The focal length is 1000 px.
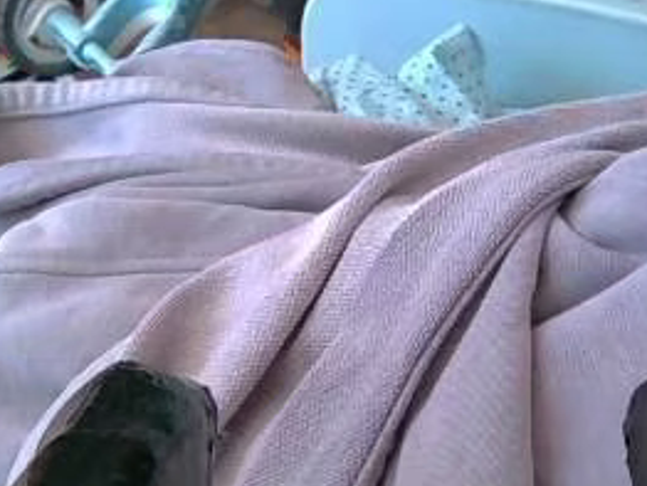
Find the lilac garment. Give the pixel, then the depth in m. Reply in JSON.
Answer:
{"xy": [418, 400], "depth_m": 0.187}

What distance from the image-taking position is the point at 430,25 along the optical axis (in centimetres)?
44.2

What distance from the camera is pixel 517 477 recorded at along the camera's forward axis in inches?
6.94

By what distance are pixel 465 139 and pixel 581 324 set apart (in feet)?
0.25

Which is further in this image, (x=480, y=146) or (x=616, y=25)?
(x=616, y=25)

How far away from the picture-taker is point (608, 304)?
194 mm

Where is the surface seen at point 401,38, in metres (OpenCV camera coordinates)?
(0.034, -0.089, 0.446)

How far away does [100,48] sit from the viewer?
1290 millimetres

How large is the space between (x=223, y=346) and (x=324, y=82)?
8.26 inches

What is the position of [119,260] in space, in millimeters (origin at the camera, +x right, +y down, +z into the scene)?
(-53, 5, 262)

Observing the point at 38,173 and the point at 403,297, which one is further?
the point at 38,173

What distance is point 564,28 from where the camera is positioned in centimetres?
42.5

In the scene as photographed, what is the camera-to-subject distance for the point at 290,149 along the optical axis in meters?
0.29

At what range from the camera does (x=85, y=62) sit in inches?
51.17

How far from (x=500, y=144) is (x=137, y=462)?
0.20m

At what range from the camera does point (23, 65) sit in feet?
4.44

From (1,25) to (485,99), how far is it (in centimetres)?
106.3

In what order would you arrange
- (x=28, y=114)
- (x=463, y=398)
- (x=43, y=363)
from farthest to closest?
(x=28, y=114) > (x=43, y=363) > (x=463, y=398)
